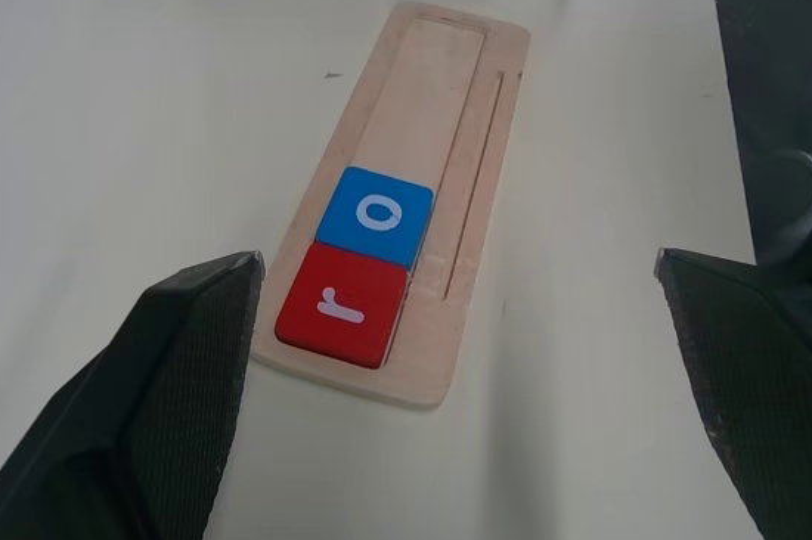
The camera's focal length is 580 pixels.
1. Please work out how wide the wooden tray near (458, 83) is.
2.1 inches
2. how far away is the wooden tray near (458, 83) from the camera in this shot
8.1 inches
